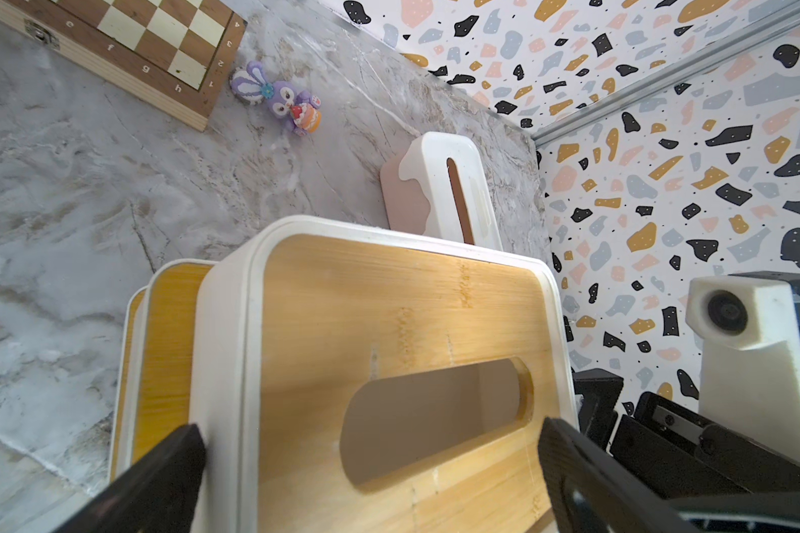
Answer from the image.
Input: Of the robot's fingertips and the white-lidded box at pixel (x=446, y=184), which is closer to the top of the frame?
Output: the white-lidded box at pixel (x=446, y=184)
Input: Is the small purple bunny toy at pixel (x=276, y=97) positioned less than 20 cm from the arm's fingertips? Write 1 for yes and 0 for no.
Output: 0
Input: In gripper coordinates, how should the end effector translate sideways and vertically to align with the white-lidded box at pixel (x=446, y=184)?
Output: right 9.1 cm, down 3.9 cm
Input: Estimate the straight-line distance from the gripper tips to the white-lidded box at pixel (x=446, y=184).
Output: 36.4 cm
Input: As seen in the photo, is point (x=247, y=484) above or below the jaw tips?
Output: below
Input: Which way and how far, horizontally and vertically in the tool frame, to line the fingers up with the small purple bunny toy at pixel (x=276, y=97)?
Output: left 10.5 cm, up 5.7 cm
